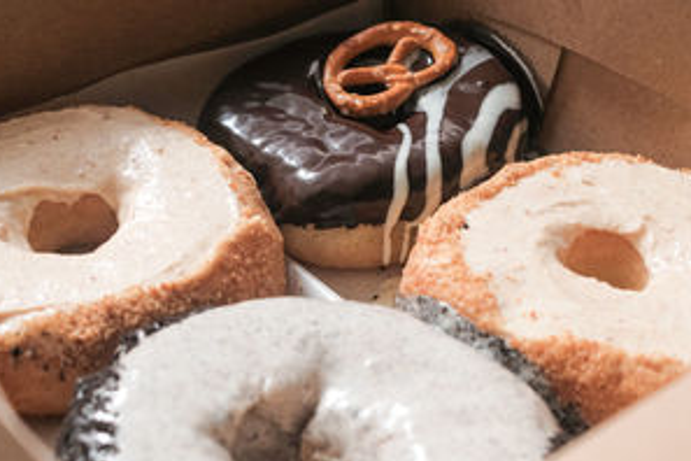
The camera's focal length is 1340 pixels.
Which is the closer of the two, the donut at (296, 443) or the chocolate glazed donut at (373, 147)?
The donut is nearer the lens.
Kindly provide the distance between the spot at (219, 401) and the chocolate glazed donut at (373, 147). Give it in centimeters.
My estimate is 10.4cm.
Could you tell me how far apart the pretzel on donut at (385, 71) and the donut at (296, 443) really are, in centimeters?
It comes to 12.6cm.
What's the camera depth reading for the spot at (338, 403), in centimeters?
26.8cm, roughly.
